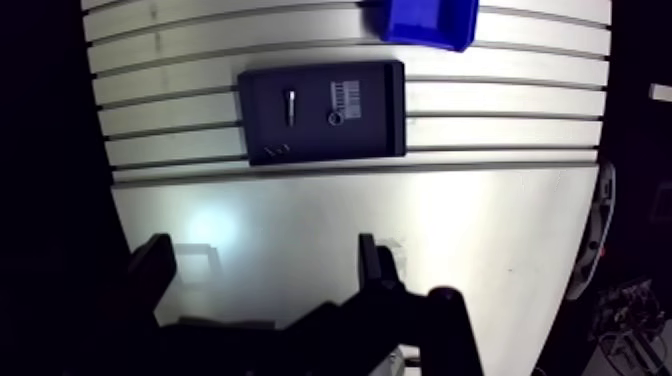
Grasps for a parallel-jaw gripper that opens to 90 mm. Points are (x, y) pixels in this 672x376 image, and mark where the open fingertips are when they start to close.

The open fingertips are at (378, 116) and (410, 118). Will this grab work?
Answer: Yes

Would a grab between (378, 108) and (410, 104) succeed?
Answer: Yes

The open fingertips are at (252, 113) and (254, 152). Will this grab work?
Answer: No

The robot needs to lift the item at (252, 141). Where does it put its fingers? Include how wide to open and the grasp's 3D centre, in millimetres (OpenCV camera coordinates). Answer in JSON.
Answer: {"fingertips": [[232, 86], [263, 100]], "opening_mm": 46, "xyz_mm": [-110, -138, 482]}

